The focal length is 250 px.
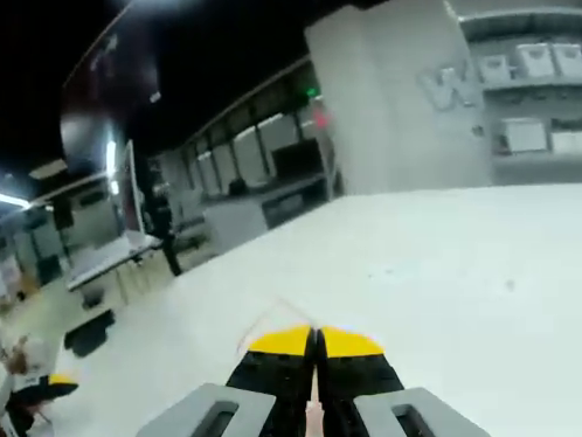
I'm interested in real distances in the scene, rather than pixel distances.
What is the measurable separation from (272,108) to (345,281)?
368.6 centimetres

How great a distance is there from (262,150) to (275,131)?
1.368 feet

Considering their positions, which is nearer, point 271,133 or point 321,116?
point 321,116

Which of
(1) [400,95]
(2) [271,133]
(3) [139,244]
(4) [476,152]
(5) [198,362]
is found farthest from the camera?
(2) [271,133]

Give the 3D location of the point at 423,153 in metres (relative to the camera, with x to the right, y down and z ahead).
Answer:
(1.350, -0.664, 2.207)

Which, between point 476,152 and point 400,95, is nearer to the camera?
point 476,152

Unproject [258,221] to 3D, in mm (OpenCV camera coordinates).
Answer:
(-291, 27, 2234)

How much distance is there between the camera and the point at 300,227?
82.1 centimetres

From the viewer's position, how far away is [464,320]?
222mm

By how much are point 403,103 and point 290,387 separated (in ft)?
8.88

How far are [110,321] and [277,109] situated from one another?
3674mm

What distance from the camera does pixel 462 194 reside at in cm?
67.4

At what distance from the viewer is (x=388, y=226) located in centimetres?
60.2

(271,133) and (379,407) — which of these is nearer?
(379,407)

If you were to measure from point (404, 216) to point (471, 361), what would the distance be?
518 mm

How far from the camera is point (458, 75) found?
1691 millimetres

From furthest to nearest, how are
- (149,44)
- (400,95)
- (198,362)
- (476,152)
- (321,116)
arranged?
(321,116), (400,95), (476,152), (149,44), (198,362)

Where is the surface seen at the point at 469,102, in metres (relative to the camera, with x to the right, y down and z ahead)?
(1.705, -1.129, 1.731)

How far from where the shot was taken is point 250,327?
13.65 inches

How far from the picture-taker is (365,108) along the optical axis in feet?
7.37

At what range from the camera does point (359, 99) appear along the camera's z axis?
2.25m

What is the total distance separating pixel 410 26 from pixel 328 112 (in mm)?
1397

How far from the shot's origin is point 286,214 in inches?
92.83
